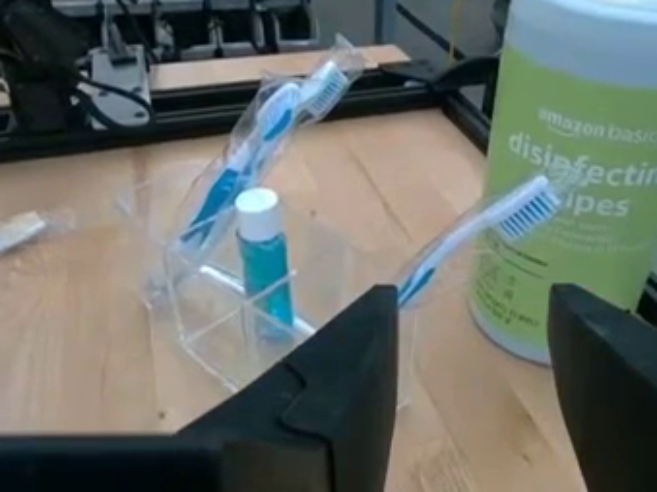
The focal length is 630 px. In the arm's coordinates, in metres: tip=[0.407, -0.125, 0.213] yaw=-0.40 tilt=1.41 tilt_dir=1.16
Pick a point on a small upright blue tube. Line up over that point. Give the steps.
Small upright blue tube: at (264, 260)
Spot straight below the gripper: below the image
Gap right in the image ≈ -0.084 m
Gap up in the image ≈ 0.189 m
Image right, in the arm's axes = (cos(yaw), sin(yaw)) = (cos(-0.40), sin(-0.40)) = (0.921, -0.389)
Image up, in the arm's axes = (-sin(yaw), cos(yaw)) = (0.389, 0.921)
Move = gap right * image right + gap up * image up = -0.084 * (0.921, -0.389) + 0.189 * (0.389, 0.921) = (-0.004, 0.207) m
New position = tip + move = (0.407, -0.125) + (-0.004, 0.207) = (0.403, 0.082) m
Length of the move = sqrt((-0.004)^2 + 0.207^2) = 0.207 m
Already lined up (within 0.02 m)? 0.207 >= 0.02, so no
